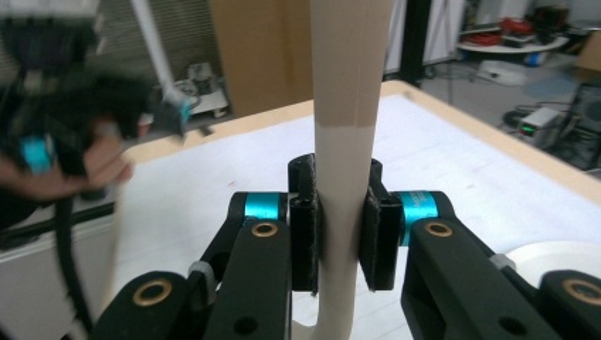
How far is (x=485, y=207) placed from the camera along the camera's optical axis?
1.133 feet

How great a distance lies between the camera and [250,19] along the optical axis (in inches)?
64.35

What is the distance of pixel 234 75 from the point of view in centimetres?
177.6

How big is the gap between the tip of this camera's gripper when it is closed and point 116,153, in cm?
23.0

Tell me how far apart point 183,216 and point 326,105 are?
1.156 feet

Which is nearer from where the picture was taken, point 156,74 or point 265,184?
point 265,184

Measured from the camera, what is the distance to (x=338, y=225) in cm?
8.3

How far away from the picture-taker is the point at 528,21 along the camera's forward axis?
8.367 ft

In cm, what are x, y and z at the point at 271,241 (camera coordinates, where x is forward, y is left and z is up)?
(6.2, 0.6, -1.4)

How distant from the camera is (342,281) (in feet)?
0.300

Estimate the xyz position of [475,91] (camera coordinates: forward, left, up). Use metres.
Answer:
(2.146, -1.229, 0.548)

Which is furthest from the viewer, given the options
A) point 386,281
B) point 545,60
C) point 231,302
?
point 545,60

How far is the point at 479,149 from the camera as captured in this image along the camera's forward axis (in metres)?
0.436

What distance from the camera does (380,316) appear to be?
25.7 cm

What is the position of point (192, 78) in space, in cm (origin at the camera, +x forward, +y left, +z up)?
(209.9, 73.7, 62.2)

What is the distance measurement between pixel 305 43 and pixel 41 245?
169.3cm

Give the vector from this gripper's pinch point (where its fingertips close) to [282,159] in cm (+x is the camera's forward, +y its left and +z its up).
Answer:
(34.7, 3.4, 2.2)

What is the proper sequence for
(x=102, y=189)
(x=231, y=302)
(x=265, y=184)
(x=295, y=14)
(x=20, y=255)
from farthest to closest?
1. (x=295, y=14)
2. (x=20, y=255)
3. (x=265, y=184)
4. (x=102, y=189)
5. (x=231, y=302)

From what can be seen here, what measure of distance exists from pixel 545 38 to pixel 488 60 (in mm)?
492

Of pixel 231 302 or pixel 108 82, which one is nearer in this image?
pixel 231 302

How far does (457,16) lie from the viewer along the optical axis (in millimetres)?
2338

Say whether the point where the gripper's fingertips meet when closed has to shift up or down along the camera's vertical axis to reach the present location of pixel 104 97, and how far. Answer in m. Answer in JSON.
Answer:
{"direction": "up", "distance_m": 0.059}

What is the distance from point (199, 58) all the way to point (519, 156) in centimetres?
215.0

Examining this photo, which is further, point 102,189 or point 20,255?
point 20,255

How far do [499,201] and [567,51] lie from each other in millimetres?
3156

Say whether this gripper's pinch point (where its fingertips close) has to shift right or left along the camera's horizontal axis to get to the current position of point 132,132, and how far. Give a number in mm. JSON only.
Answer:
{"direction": "left", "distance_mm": 141}

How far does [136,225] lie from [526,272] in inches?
16.07
